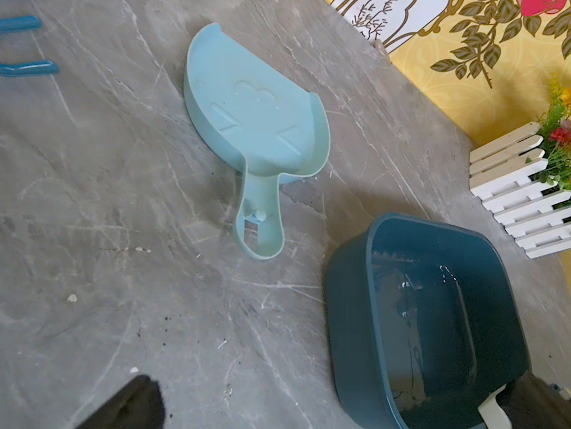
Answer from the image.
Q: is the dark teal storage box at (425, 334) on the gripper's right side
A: Yes
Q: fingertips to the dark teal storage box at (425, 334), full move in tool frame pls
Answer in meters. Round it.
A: Right: 0.10 m, down: 0.22 m, forward: 0.23 m
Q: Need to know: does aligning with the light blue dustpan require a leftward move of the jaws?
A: Yes
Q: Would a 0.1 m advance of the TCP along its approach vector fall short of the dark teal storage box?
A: Yes
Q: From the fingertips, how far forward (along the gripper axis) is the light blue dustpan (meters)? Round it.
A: 0.27 m
